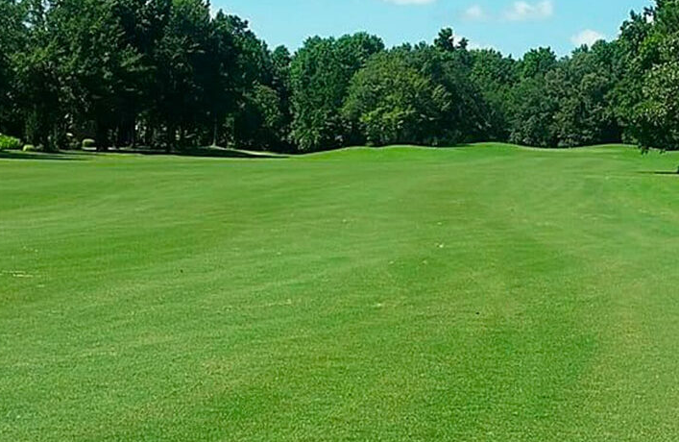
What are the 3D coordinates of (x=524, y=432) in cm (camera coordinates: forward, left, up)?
(698, -120, -137)

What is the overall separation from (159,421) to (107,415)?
0.37m

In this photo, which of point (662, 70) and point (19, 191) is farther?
point (662, 70)

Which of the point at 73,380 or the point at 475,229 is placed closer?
the point at 73,380

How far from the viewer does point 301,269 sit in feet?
48.9

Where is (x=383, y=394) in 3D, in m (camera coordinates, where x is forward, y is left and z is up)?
(7.85, -0.32, -1.26)

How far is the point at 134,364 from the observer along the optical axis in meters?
8.52

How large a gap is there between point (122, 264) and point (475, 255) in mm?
5756

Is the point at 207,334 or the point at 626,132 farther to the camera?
the point at 626,132

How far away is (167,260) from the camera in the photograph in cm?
1553

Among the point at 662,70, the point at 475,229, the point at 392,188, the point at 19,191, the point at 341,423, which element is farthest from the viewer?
the point at 662,70

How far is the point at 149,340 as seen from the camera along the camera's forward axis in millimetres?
9559

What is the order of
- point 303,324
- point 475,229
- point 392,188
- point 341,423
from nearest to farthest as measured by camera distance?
1. point 341,423
2. point 303,324
3. point 475,229
4. point 392,188

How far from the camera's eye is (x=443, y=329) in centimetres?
1065

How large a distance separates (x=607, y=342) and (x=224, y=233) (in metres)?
10.7

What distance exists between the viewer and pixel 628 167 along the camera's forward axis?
69.0 m

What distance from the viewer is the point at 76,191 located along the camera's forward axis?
3150 cm

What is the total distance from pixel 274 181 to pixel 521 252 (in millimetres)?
24058

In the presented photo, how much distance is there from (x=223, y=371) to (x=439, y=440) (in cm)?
225

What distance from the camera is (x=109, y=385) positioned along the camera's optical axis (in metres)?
7.80

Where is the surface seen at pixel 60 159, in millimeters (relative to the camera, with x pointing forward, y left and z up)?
(66994, 17480, 3817)

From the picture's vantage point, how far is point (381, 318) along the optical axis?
11.2m

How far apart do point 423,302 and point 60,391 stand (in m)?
5.59
